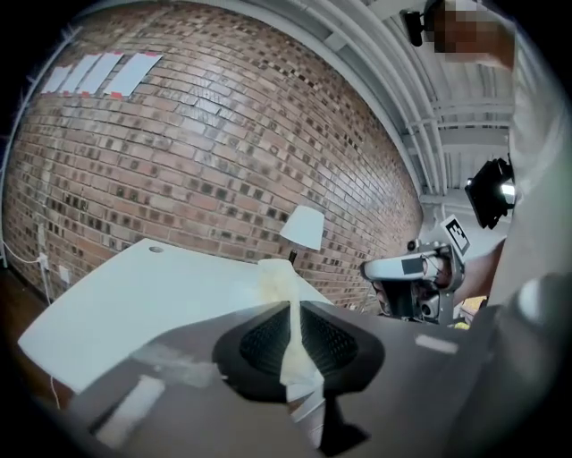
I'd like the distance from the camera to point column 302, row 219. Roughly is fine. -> 60 cm
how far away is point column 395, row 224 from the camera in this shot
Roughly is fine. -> 148 cm
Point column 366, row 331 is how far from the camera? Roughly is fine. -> 5 cm
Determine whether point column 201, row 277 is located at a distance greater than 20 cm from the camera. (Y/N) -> Y
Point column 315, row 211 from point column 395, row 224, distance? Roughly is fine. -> 150 cm
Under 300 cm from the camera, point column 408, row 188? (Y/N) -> Y
